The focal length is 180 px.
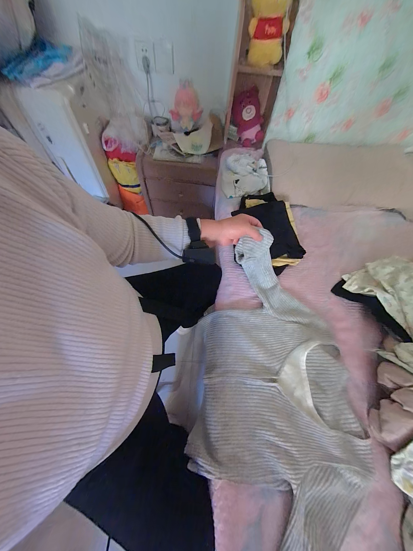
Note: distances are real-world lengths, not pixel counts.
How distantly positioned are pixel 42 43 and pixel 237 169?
88.1cm

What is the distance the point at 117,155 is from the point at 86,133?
18.6cm

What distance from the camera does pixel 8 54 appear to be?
0.624 metres

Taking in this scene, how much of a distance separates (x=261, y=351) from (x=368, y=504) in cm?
34.2

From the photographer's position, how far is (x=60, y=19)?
0.729m

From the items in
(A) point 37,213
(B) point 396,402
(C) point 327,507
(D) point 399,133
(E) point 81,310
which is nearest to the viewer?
(A) point 37,213

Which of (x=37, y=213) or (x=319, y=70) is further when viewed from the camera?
(x=319, y=70)

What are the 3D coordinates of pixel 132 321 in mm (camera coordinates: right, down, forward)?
(-128, 80, 307)

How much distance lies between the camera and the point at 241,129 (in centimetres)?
96.5

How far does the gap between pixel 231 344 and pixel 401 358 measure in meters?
0.418

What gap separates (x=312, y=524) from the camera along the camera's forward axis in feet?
1.130

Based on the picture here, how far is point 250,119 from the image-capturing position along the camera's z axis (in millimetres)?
909

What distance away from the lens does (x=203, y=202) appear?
1.061 metres

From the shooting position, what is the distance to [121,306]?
287 mm

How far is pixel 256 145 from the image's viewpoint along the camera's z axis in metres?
0.970

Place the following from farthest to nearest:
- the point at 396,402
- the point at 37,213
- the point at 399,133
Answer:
the point at 399,133
the point at 396,402
the point at 37,213

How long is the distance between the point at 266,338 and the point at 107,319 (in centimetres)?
42.0

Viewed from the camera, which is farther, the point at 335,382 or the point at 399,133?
the point at 399,133

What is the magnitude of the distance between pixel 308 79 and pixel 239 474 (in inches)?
50.93

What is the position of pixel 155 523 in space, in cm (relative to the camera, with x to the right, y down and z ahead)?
(-10.3, 49.7, 35.7)

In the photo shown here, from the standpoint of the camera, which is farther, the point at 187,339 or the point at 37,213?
the point at 187,339

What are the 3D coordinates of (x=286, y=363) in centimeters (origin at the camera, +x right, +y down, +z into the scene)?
(22.0, 24.1, 48.7)

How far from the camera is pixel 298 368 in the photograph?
1.590ft
